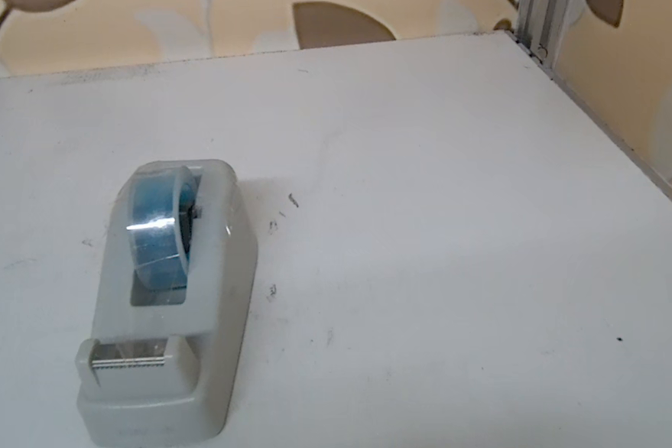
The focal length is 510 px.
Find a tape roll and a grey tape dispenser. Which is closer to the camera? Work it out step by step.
Tape roll: pixel (160, 199), depth ≈ 20.6 cm
Grey tape dispenser: pixel (160, 352), depth ≈ 18.1 cm
Comparison: 18.1 < 20.6
Closer to the camera: grey tape dispenser
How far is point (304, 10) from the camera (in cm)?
48.2
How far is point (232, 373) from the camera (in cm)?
21.8
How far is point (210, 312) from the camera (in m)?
0.206
